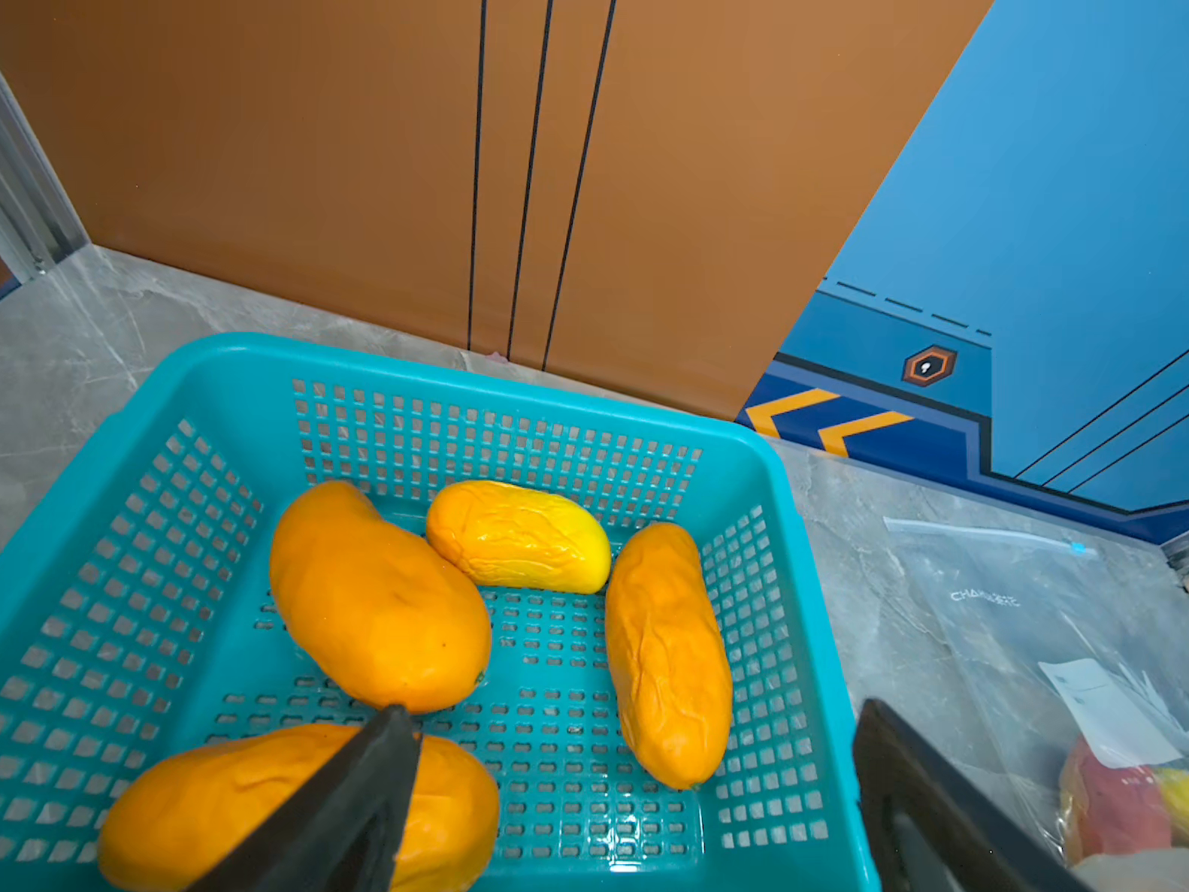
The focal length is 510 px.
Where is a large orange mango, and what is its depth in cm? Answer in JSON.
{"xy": [379, 609], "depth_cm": 24.7}
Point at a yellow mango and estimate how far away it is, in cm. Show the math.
Location: (510, 533)
Edges: (427, 528), (609, 543)
Span in pixels = sqrt((609 - 427)^2 + (543 - 528)^2) = 183 px
Physical span ≈ 11.2 cm
Distance from the camera = focal length * physical span / span in pixels = 510 * 11.2 / 183 = 31.2 cm
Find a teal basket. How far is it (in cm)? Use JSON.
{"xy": [114, 652], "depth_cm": 22.2}
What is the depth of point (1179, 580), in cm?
57.1
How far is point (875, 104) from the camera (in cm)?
31.7
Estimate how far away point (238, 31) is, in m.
0.312
